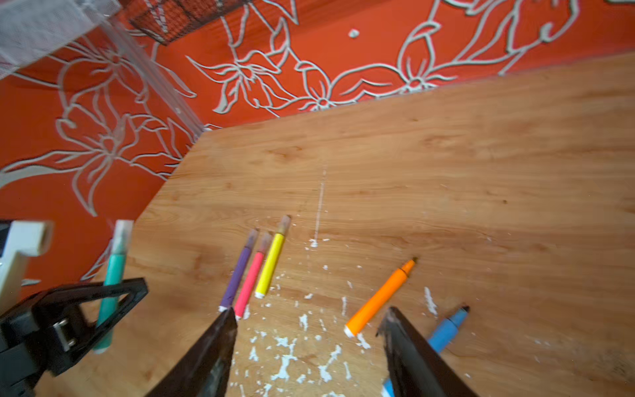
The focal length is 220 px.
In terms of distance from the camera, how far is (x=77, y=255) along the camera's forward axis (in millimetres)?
552

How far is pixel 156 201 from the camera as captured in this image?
2.128 feet

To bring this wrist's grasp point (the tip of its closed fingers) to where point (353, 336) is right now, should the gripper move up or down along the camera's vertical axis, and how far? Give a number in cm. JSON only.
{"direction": "down", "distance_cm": 11.2}

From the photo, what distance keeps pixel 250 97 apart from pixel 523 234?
0.680 meters

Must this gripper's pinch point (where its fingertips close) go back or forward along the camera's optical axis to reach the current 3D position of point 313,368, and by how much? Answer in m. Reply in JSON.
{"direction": "forward", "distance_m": 0.170}

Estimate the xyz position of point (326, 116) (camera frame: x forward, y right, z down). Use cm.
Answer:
(57.3, 4.3, -18.3)

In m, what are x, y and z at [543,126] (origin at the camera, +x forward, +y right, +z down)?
(0.333, 0.350, -0.091)

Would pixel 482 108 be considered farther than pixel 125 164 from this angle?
No

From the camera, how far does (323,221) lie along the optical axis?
0.383 m

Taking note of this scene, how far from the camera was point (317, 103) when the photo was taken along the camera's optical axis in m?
0.626

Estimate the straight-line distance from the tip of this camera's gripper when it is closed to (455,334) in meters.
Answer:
0.219

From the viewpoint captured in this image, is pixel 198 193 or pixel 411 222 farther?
pixel 198 193

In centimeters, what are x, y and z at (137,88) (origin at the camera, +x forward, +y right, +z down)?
(67.4, -52.5, -29.5)

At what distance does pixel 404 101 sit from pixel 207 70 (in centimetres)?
55.5

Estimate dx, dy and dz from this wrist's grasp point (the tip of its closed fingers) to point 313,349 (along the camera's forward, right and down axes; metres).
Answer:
(0.182, 0.005, 0.133)

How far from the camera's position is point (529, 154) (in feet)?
1.037

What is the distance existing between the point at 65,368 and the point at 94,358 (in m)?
0.268

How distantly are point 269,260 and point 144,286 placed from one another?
0.164 m

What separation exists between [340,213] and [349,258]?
0.078 meters

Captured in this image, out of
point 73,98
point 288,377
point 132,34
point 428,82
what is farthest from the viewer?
point 132,34

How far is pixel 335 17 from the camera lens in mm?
467

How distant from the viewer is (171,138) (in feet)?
2.506

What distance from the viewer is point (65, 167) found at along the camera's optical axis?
53.5 cm

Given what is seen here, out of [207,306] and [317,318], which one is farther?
[207,306]

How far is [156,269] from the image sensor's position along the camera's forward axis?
0.473 meters

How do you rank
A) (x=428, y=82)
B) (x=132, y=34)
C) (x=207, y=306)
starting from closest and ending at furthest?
(x=207, y=306) < (x=428, y=82) < (x=132, y=34)

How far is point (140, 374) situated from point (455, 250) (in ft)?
1.612
